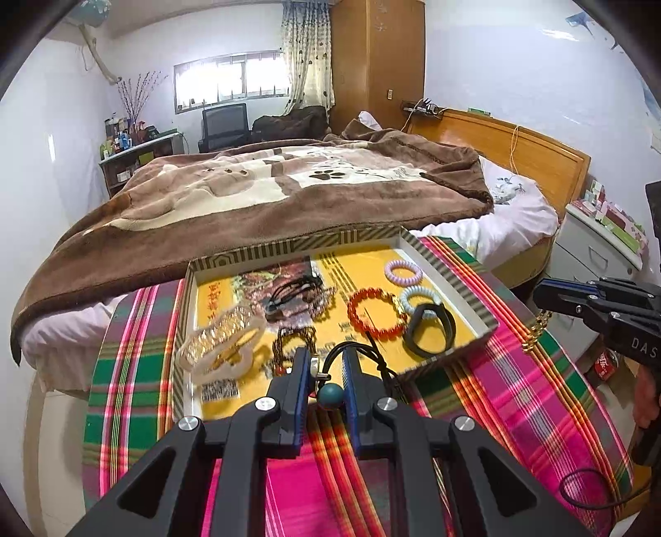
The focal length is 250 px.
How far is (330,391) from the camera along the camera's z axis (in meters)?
0.106

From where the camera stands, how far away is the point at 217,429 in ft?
0.230

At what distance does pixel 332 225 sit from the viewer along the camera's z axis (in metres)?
0.549

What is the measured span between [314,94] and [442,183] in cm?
191.2

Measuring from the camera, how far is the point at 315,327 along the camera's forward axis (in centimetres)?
27.0

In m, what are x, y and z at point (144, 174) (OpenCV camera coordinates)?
(-0.971, -0.610, 0.985)

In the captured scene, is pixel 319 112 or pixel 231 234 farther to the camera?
pixel 319 112

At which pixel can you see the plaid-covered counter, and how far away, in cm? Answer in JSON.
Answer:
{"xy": [517, 393], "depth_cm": 19.8}

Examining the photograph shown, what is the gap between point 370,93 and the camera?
1491 millimetres

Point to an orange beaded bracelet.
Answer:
(374, 312)

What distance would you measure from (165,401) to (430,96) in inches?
92.85

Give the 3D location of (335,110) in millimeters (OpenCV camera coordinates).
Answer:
(72, -1723, 2018)

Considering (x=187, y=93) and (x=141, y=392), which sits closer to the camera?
(x=141, y=392)

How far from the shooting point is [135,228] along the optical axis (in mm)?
500

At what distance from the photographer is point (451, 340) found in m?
0.239

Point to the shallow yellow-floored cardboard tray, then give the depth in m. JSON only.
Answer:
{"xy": [450, 273], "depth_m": 0.300}

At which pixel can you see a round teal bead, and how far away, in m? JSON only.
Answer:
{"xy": [329, 395], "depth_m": 0.105}

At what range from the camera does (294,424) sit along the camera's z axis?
7.3 centimetres

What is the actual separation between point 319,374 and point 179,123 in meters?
2.668

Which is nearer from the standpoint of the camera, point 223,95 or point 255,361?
point 255,361

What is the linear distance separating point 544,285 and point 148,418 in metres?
0.349
